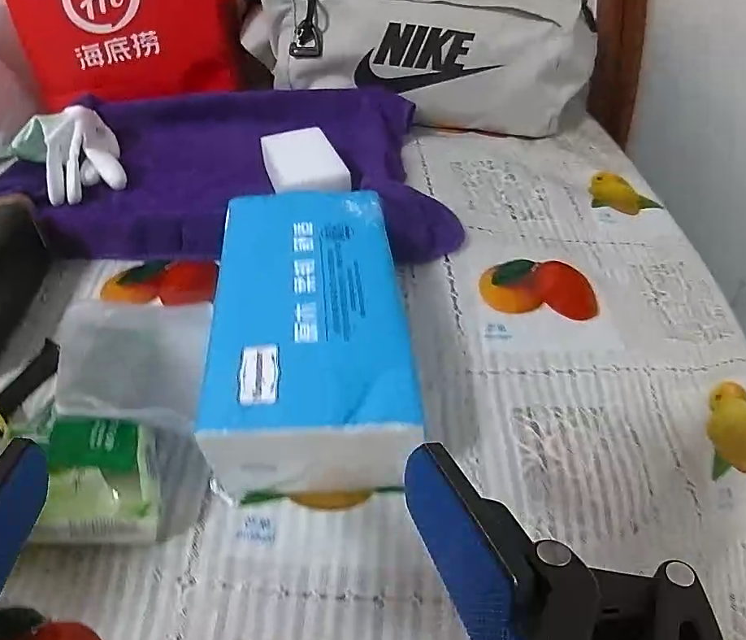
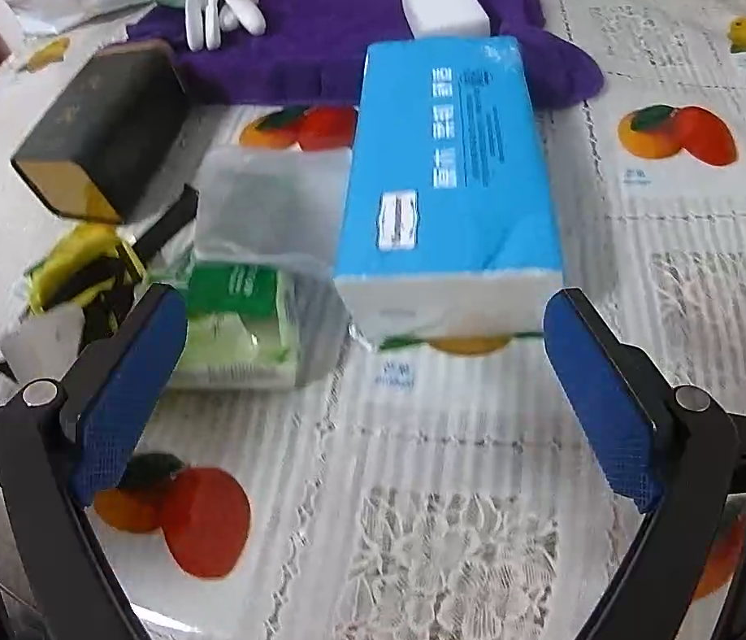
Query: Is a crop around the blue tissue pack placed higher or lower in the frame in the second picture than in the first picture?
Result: higher
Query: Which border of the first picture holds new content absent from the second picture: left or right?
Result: right
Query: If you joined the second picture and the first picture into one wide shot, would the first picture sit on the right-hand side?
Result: yes
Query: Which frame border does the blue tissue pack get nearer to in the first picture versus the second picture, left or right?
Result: left
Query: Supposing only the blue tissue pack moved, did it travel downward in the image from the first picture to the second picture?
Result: no
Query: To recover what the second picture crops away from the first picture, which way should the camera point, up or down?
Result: up
